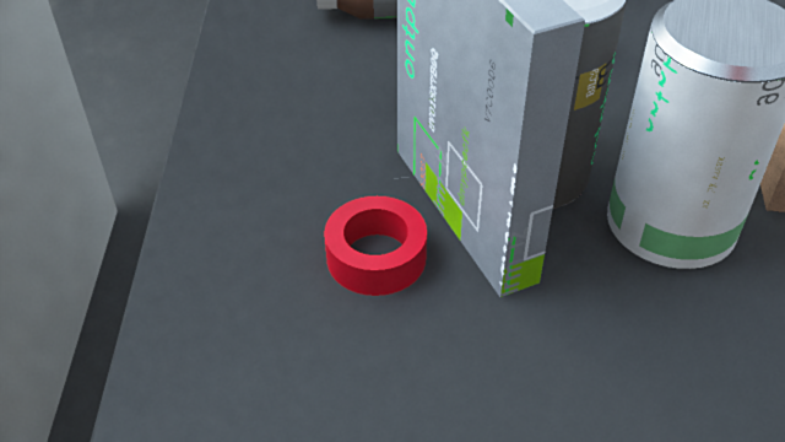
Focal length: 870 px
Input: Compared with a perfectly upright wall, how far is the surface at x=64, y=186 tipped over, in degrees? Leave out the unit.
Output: 0
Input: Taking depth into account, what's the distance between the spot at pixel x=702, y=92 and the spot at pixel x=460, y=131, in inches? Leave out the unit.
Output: 4.2
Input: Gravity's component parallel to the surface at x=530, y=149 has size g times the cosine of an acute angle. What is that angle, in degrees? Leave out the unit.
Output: 0
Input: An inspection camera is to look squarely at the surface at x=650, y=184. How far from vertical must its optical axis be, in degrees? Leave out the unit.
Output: 90
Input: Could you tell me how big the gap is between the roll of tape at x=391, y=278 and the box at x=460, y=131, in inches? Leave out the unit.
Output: 0.7
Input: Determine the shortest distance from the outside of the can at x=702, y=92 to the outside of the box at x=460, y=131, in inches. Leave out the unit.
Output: 1.9
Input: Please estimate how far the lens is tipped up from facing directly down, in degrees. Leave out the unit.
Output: 45
